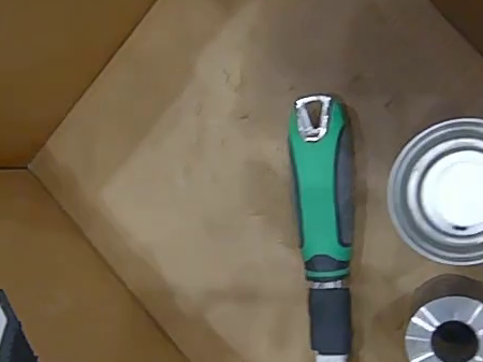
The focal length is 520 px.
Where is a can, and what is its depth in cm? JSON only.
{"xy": [465, 188], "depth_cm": 14.7}
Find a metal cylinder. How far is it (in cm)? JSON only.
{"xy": [456, 326], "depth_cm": 20.8}
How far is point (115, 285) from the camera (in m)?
0.291
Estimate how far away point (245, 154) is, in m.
0.268
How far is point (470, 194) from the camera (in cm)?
14.7
